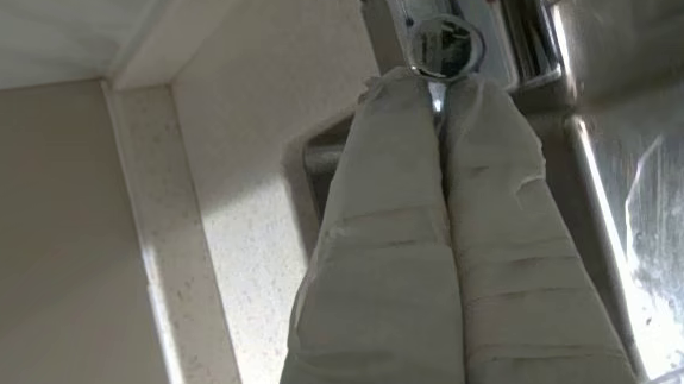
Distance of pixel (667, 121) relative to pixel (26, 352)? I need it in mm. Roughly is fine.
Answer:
437 mm
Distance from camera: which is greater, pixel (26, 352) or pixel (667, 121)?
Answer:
pixel (26, 352)
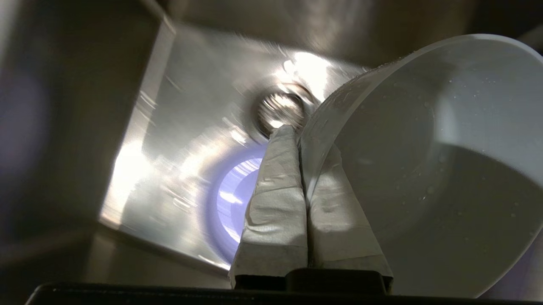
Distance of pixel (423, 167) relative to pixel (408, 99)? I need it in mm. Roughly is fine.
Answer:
51 mm
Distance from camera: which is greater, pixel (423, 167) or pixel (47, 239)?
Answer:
pixel (47, 239)
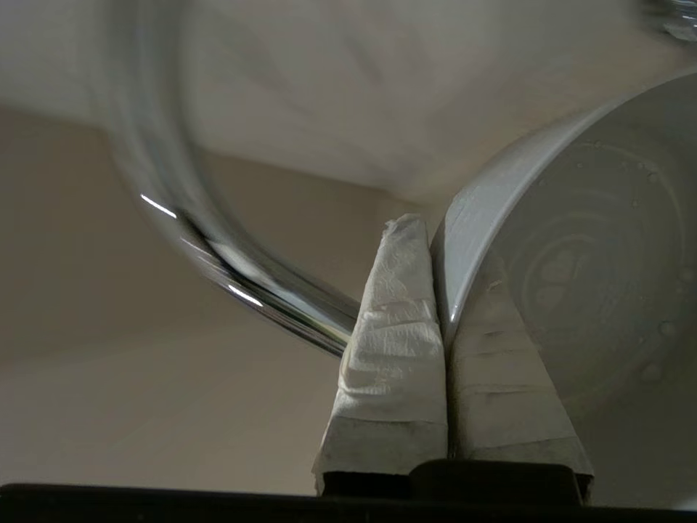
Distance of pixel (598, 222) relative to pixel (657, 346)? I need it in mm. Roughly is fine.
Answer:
56 mm
